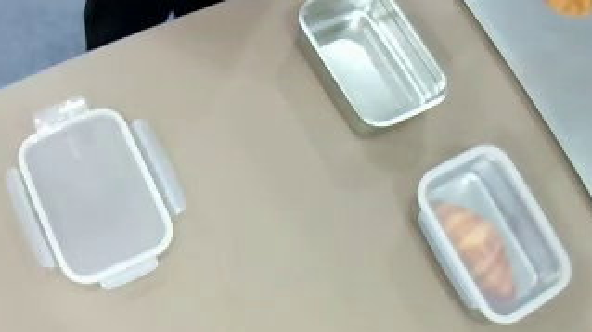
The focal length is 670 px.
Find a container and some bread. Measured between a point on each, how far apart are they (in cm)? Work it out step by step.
Container: at (379, 73), depth ≈ 82.7 cm
Bread: at (474, 236), depth ≈ 73.6 cm
Difference across the image ≈ 22.3 cm
Depth difference = 82.7 − 73.6 = 9.1 cm
Straight-line distance = √(difference across the image² + depth difference²) = √(22.3² + 9.1²) = 24.1 cm
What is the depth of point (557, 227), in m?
0.807
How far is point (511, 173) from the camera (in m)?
0.747
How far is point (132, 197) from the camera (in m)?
0.727
